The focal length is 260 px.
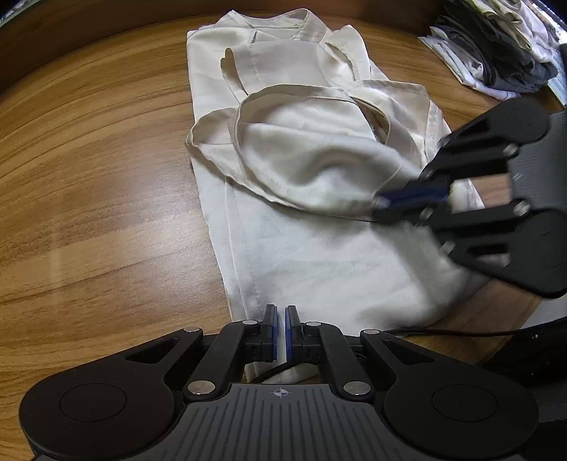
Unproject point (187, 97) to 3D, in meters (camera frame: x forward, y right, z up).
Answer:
(0.226, -0.098, 0.151)

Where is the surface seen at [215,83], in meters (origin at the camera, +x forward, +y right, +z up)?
(0.226, -0.070, 0.165)

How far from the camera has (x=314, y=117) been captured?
0.18 metres

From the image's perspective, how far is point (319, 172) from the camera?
7.12 inches

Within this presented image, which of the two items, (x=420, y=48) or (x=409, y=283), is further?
(x=420, y=48)

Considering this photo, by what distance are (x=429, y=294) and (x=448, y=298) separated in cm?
1.8

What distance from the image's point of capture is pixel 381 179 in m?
0.18

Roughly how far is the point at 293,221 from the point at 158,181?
4.50 inches

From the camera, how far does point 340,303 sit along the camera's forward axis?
0.17 meters

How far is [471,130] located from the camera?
11.9 cm

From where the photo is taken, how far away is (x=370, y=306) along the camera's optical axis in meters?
0.17

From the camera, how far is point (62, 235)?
165 mm

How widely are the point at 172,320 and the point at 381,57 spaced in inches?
17.15

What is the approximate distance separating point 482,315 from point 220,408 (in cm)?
25.2

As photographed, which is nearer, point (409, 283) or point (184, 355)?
point (184, 355)

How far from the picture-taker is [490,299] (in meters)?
0.20

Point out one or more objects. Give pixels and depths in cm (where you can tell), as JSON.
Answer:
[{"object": "wooden table", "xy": [99, 199], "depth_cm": 18.1}, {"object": "cream shirt", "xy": [319, 227], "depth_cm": 18.5}, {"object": "black cable", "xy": [450, 332]}]

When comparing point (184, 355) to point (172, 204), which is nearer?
point (184, 355)
